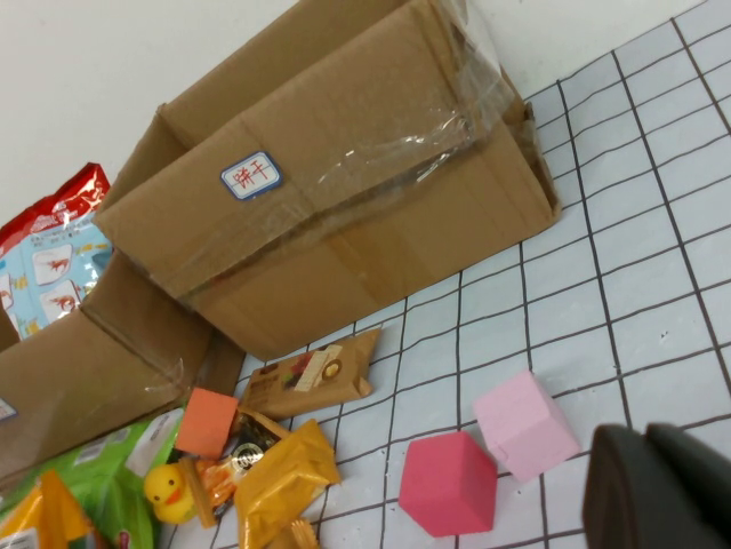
1. Seen from the wrist camera, is moving the pink block located at x=450, y=477 toward the red block located at x=209, y=416 a move to the right or to the left?
Left
2. The yellow snack packet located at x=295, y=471 is the destination. Which way should the pink block located at x=450, y=477 be pushed: left or right?
Left
3. Taking the pink cube located at x=523, y=426 as the fixed target, in which direction, right or left, must the red block located at x=209, y=416 travel within the frame?
Right
4. Destination is the pink block located at x=450, y=477. Moving the red block located at x=209, y=416 there: closer to the camera or farther from the camera?
Closer
